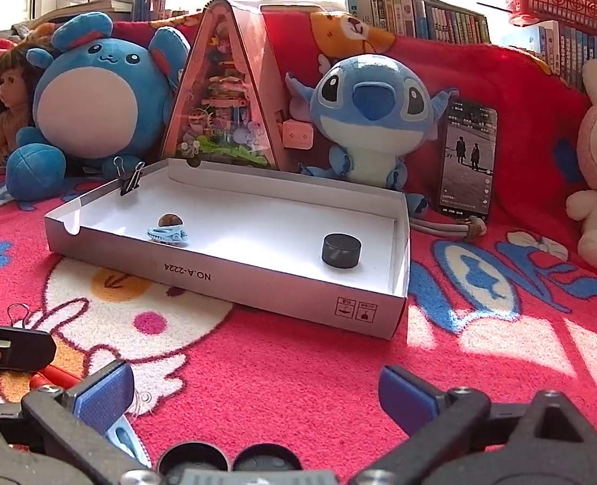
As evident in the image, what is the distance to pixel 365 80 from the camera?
0.42 metres

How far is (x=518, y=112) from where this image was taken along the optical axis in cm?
47.8

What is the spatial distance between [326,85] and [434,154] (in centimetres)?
17.2

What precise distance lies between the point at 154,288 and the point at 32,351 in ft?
0.43

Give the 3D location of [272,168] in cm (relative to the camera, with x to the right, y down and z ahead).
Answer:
(-3.1, -9.0, 48.5)

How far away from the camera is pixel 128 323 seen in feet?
0.81

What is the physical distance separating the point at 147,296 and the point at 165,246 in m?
0.04

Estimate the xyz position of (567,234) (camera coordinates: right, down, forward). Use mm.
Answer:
(359, -16, 452)

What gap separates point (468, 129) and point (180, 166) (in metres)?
0.38

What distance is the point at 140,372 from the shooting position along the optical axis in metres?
0.21

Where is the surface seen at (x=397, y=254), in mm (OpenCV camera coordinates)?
(88, 10, 352)

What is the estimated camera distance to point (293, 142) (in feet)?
1.63

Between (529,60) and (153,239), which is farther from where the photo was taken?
(529,60)

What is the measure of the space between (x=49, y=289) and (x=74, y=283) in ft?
0.07

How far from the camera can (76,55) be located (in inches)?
17.54

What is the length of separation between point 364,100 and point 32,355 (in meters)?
0.39

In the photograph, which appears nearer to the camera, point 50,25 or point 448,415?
point 448,415

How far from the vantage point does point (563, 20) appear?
0.44 m

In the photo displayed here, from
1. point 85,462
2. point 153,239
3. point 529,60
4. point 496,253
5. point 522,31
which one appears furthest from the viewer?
point 522,31

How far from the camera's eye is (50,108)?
44.1cm

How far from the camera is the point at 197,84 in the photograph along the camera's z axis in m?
0.47

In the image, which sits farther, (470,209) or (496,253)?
(470,209)

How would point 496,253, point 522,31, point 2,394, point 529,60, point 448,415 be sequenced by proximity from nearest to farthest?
point 448,415, point 2,394, point 496,253, point 529,60, point 522,31
